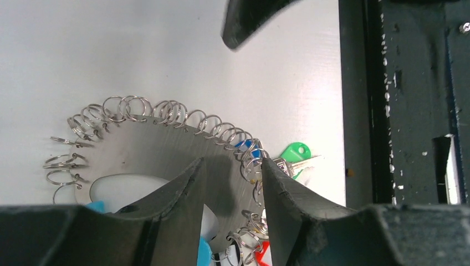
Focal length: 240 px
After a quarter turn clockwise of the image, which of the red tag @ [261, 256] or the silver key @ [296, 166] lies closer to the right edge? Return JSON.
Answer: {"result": "the silver key"}
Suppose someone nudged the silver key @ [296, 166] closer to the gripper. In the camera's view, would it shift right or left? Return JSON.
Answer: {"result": "left"}
